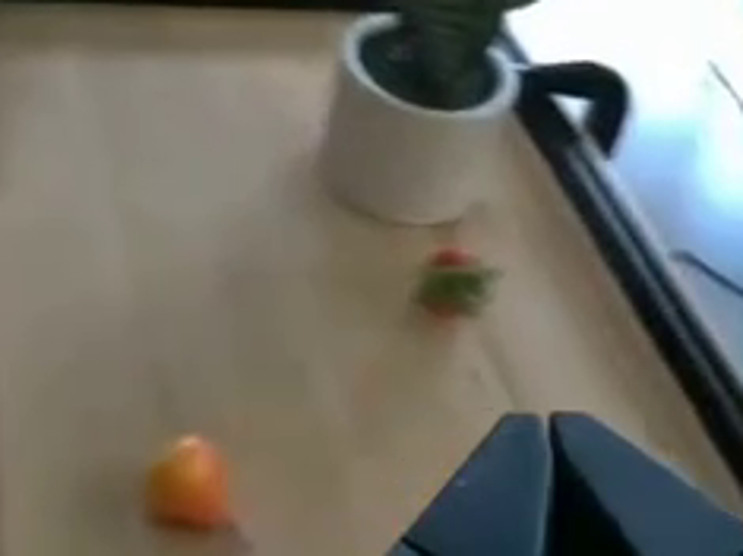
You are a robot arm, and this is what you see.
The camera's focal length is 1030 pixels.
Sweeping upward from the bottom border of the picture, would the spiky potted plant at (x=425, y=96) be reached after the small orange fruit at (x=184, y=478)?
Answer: Yes
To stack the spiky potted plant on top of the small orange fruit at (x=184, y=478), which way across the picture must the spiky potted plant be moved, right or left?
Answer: Left
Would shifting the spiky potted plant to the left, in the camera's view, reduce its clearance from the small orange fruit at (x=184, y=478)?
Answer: Yes
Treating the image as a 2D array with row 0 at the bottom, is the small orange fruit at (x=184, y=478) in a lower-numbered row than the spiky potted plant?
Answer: Yes
